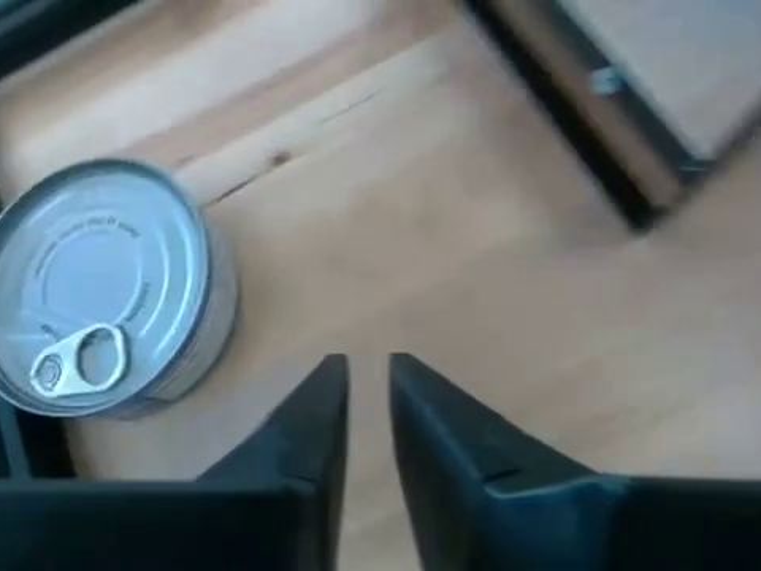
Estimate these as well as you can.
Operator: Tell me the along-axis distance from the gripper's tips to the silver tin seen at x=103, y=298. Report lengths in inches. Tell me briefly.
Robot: Around 2.1 in to go.
